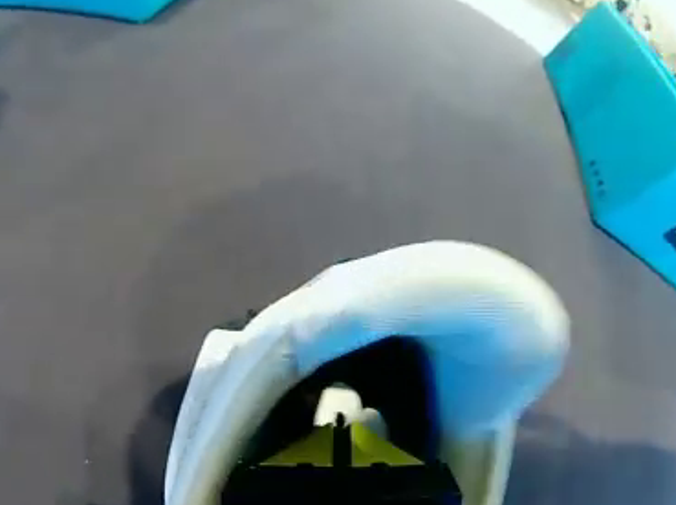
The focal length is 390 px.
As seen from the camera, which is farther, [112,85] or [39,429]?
[112,85]

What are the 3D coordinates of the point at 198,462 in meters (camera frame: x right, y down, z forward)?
(-0.029, 0.043, 0.067)

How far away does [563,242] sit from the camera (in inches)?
10.68

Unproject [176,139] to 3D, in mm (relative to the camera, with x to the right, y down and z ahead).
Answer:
(-84, -60, 185)

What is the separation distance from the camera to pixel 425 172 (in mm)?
239

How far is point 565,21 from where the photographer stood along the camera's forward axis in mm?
3814

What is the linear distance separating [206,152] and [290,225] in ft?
0.196

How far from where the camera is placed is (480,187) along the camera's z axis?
0.838ft

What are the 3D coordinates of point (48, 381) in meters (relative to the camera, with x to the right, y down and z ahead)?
(-0.118, 0.049, 0.117)

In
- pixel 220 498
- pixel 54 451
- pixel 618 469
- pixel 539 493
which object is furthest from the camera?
pixel 618 469

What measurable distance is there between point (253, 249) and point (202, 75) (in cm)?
12.2

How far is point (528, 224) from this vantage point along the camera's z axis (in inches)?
10.27

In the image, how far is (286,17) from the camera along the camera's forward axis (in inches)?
10.47

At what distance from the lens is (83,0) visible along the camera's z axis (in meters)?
0.189

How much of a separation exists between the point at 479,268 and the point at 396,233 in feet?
0.497

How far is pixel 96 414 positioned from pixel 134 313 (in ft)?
0.149

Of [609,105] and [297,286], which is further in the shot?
[609,105]

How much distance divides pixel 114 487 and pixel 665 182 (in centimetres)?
41.5

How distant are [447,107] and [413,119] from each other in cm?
4.9

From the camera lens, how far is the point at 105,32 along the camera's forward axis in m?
0.200

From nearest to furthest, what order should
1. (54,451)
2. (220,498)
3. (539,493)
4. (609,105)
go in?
1. (220,498)
2. (54,451)
3. (539,493)
4. (609,105)

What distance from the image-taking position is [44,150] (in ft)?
0.506

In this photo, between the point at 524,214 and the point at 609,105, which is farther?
the point at 609,105
